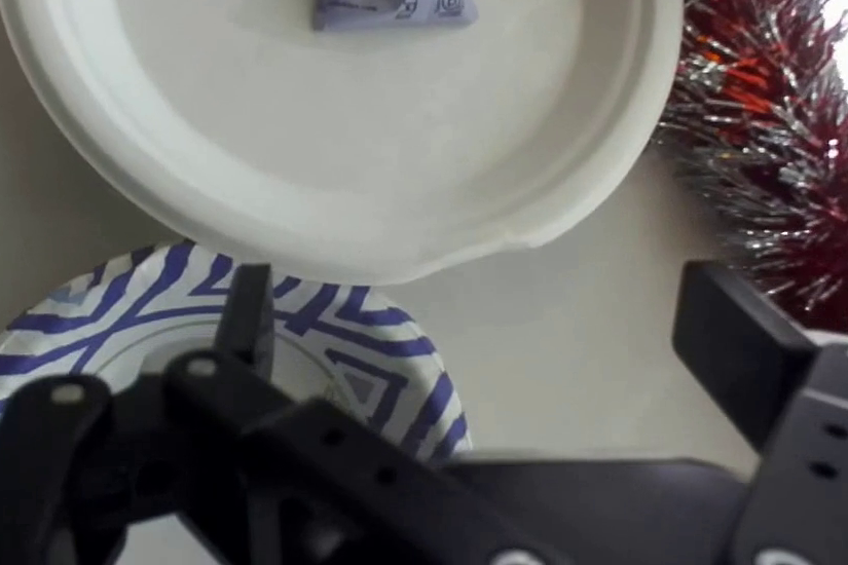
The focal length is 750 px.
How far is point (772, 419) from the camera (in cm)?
12.8
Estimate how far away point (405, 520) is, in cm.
7.6
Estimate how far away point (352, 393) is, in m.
0.24
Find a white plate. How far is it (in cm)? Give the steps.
Location: (230, 104)
Opposite edges: (17, 55), (677, 55)
Size in the image = 677 - 17 = 660 px
Physical size ≈ 20.4 cm
Distance = focal length × physical size / size in the image = 750 × 20.4 / 660 = 23.2 cm
